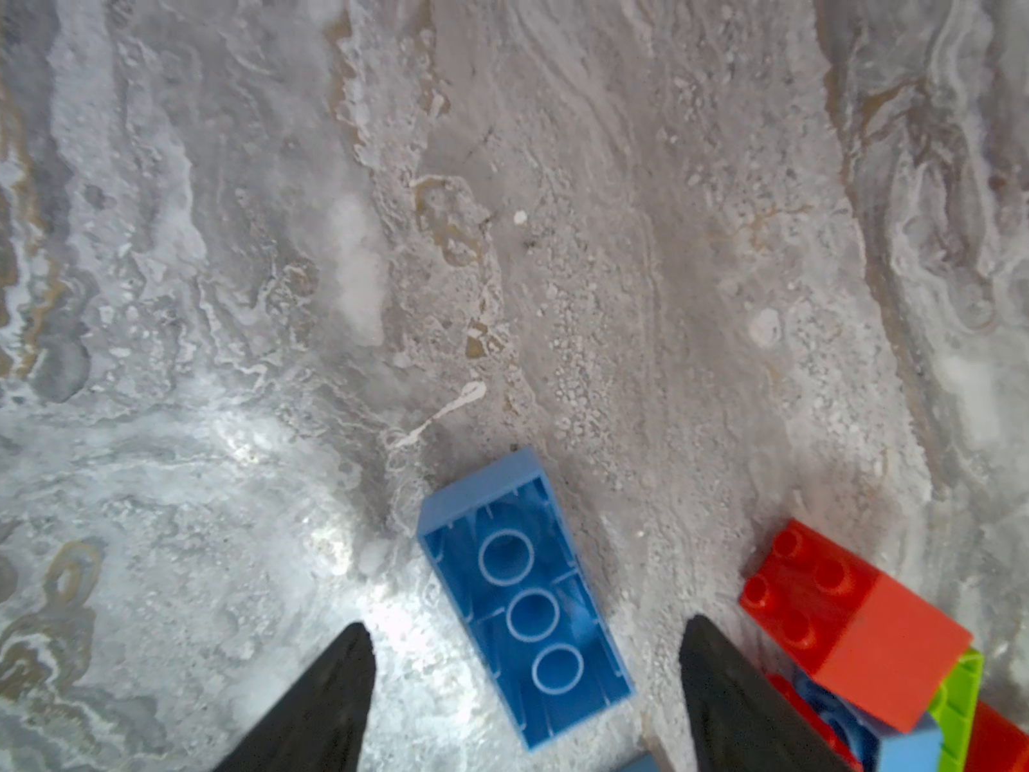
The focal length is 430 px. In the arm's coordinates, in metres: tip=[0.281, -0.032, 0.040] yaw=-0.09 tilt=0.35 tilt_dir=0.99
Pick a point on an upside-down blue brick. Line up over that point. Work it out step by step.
Upside-down blue brick: at (523, 567)
Going straight down, the gripper lands at: (515, 623)
Error right in the picture ≈ 0.002 m
Error up in the picture ≈ 0.014 m
Picture right, in the arm's axes = (cos(yaw), sin(yaw)) = (cos(-0.09), sin(-0.09)) = (0.996, -0.090)
Picture up, in the arm's axes = (-sin(yaw), cos(yaw)) = (0.090, 0.996)
Move = error right · picture right + error up · picture up = 0.002 · (0.996, -0.090) + 0.014 · (0.090, 0.996) = (0.003, 0.014) m
Goal = tip + move = (0.281, -0.032) + (0.003, 0.014) = (0.284, -0.018) m
Length of the move = √(0.003² + 0.014²) = 0.014 m
Lined up before the move (within 0.02 m)? 0.014 < 0.02, so yes
